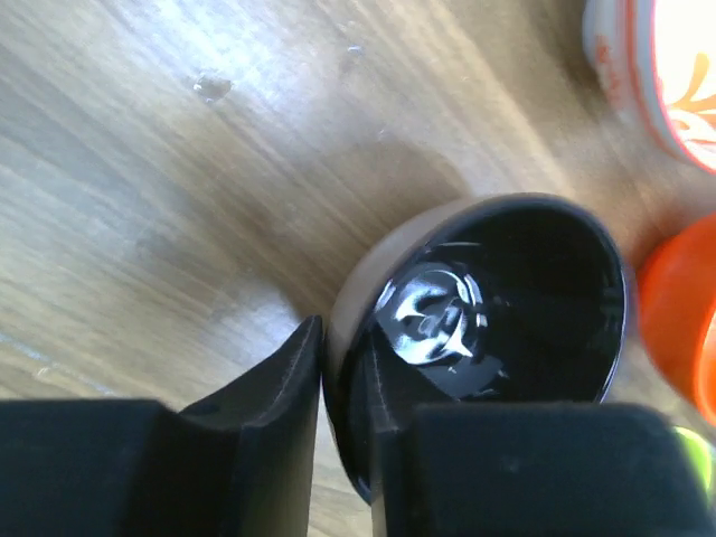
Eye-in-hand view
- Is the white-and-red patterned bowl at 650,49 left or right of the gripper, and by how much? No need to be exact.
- Right 0.09 m
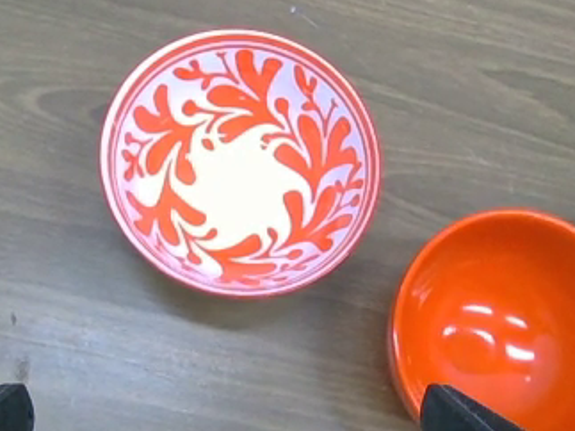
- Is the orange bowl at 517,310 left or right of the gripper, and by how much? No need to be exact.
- Right 0.13 m
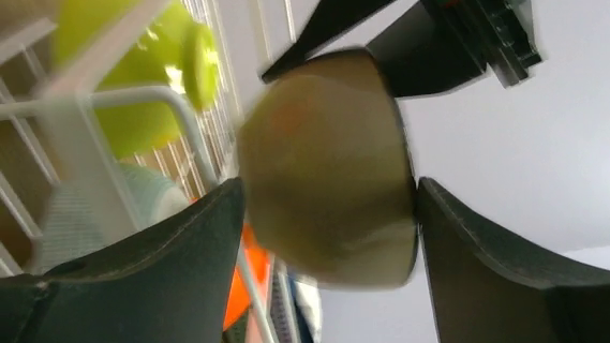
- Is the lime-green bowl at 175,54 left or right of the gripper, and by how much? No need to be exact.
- Left 0.08 m
